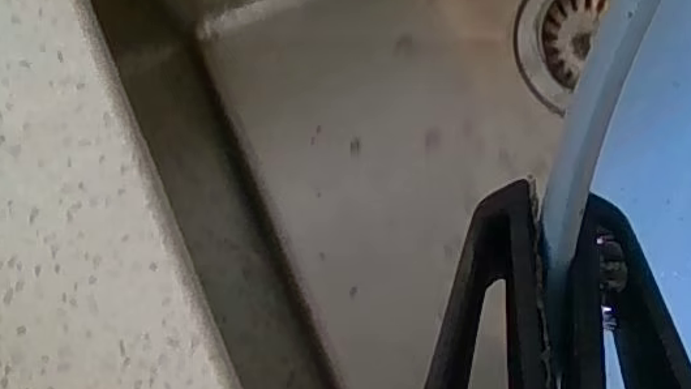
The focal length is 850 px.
Quick one: the drain strainer near column 573, row 24 or the spot at column 76, row 67, which is farther out from the camera? Tell me briefly. Answer: The drain strainer near column 573, row 24 is farther.
whats closer to the camera the spot at column 74, row 282 or the spot at column 473, row 67
Tell me briefly. Answer: the spot at column 74, row 282
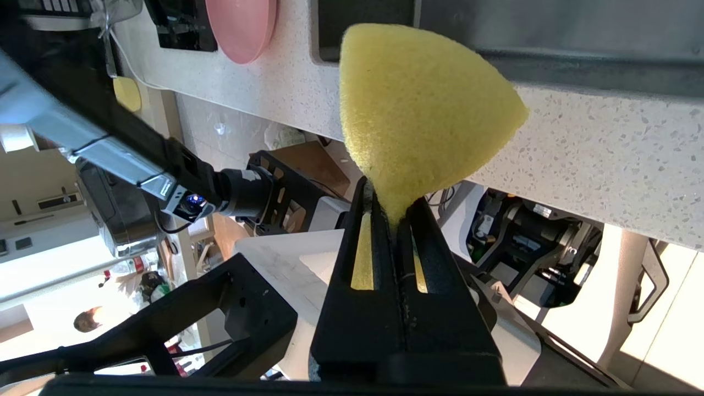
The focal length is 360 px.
Quick one: the spot at column 482, row 45 or the spot at column 162, row 311, which is farther out from the camera? Tell me briefly. Answer: The spot at column 482, row 45 is farther.
whats closer to the camera the spot at column 302, row 57 or the spot at column 317, row 237
Tell me briefly. Answer: the spot at column 317, row 237
